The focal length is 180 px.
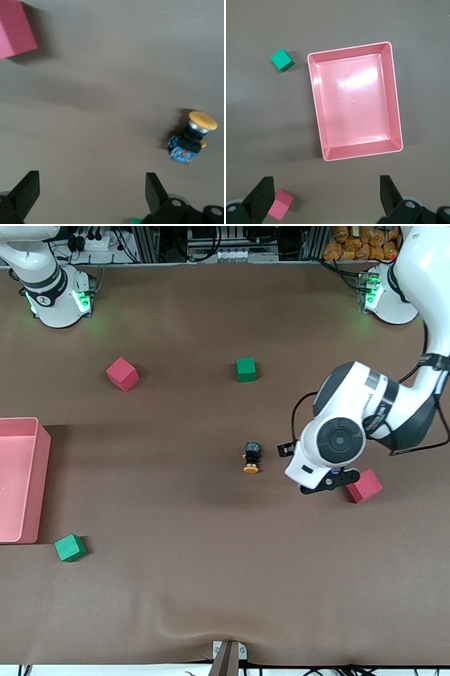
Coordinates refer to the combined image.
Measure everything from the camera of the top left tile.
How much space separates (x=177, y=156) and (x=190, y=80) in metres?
0.115

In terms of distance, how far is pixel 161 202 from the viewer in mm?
113

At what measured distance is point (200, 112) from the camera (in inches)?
10.71

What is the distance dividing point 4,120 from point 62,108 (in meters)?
0.119

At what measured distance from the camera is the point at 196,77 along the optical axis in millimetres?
250

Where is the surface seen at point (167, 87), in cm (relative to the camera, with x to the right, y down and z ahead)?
(7.9, -3.4, 26.1)

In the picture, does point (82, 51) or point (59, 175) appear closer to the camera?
point (82, 51)

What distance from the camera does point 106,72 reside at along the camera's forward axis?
259mm

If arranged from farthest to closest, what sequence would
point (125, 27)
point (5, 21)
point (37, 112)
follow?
point (37, 112)
point (125, 27)
point (5, 21)

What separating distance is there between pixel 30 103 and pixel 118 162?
187 millimetres

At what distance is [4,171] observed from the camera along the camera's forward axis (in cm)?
38.0

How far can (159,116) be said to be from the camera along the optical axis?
282mm

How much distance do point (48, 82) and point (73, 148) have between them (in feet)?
0.419

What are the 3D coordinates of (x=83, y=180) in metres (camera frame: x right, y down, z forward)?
(-0.059, 0.138, 0.364)

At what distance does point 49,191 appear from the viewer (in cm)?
39.3

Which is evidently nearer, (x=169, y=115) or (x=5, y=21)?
(x=5, y=21)

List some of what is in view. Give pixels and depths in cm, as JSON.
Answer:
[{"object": "button", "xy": [191, 137], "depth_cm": 26.2}]

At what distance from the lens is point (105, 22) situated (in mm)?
229
